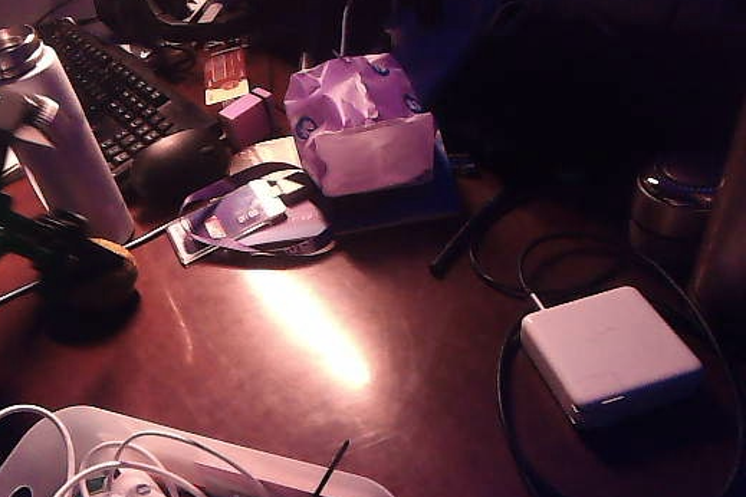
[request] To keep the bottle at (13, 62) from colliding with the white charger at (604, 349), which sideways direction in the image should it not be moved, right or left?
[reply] right
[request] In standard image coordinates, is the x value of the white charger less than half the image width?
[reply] no
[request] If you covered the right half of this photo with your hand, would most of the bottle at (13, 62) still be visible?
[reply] yes
